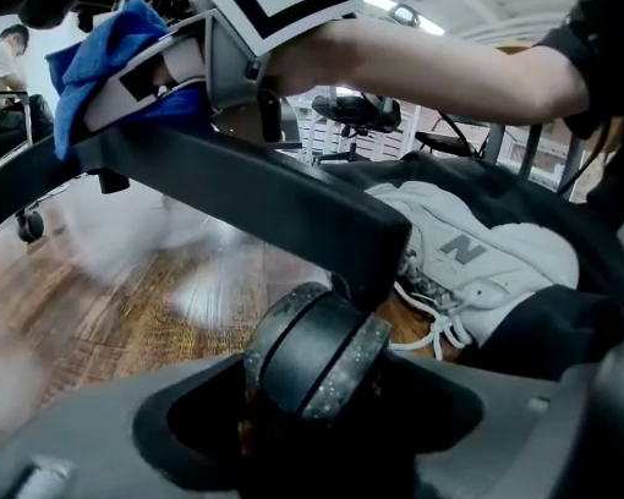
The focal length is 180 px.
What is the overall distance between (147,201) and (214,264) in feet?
1.159

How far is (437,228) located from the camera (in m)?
0.151

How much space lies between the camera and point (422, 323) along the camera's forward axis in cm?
14.3

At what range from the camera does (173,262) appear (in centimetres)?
17.4

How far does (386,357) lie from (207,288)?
151 millimetres

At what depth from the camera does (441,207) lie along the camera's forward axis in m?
0.156

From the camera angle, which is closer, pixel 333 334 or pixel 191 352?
pixel 333 334

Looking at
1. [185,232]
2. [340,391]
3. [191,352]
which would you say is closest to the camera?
[340,391]

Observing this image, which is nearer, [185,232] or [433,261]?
[433,261]

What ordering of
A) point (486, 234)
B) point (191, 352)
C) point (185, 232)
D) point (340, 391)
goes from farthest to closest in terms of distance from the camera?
1. point (185, 232)
2. point (486, 234)
3. point (191, 352)
4. point (340, 391)

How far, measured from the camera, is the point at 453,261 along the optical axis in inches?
5.22

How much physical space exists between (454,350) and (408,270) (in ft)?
0.279

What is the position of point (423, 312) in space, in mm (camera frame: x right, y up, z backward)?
(108, -60, -155)

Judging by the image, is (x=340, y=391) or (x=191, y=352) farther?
(x=191, y=352)

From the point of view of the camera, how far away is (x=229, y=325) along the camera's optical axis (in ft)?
0.398

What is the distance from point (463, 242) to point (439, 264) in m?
0.029

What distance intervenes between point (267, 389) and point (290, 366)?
1.5 cm

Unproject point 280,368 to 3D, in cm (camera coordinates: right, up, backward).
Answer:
(-1.2, -4.4, -6.0)

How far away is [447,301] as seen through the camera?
5.09 inches

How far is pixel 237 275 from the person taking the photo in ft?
0.567

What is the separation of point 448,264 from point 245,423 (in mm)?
187

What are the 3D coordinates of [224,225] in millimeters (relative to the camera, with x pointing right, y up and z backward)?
(-136, 39, -273)

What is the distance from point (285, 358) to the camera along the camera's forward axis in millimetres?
61
